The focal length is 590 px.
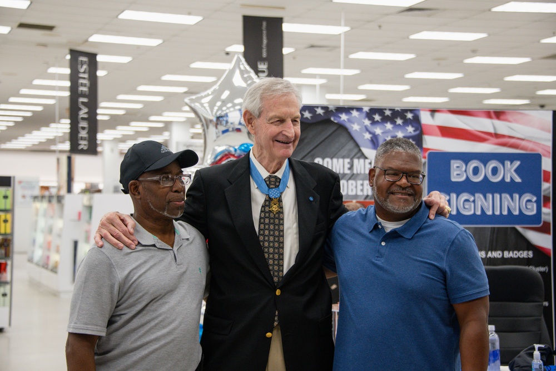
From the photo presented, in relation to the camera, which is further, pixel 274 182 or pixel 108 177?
pixel 108 177

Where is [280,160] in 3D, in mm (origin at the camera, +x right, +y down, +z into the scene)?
(9, -91, 2150)

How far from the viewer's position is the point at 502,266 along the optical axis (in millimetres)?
3594

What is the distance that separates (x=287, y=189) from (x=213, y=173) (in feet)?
0.91

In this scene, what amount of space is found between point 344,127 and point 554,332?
6.84 feet

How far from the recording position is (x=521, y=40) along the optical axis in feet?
32.7

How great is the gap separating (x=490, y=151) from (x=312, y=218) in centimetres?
251

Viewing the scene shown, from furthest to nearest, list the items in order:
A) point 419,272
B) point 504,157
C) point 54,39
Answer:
point 54,39 → point 504,157 → point 419,272

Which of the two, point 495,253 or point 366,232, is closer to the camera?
point 366,232

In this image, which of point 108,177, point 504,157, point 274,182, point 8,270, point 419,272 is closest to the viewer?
point 419,272

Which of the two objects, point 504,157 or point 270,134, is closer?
point 270,134

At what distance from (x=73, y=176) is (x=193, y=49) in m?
5.92

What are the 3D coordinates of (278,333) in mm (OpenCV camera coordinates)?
(3, 510, 2041)

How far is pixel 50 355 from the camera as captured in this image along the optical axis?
6.51 m

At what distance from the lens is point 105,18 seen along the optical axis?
348 inches

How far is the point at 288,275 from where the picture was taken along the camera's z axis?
6.65 feet

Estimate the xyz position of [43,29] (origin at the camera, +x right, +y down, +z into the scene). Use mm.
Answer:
(-3771, -2505, 9516)

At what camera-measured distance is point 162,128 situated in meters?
22.6

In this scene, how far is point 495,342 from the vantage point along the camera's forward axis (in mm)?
2639

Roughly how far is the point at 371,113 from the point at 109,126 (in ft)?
61.7

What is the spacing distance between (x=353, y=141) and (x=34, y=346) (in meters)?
4.87

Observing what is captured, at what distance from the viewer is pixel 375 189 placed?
196 cm

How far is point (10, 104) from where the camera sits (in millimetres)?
16609
